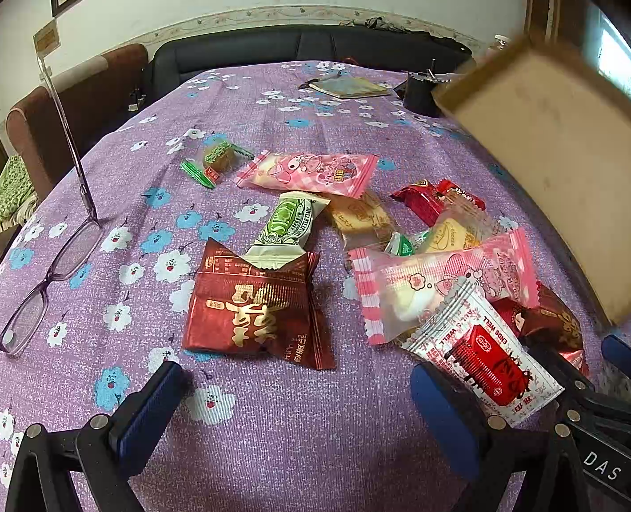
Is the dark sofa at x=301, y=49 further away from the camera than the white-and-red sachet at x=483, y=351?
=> yes
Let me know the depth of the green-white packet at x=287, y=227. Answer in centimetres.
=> It's 14.1 cm away.
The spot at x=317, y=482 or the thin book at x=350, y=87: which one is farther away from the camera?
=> Farther: the thin book at x=350, y=87
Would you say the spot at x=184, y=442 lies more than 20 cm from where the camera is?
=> no
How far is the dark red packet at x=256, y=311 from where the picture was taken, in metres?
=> That's 0.101 m.
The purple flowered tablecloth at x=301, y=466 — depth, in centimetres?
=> Around 8.1 cm.
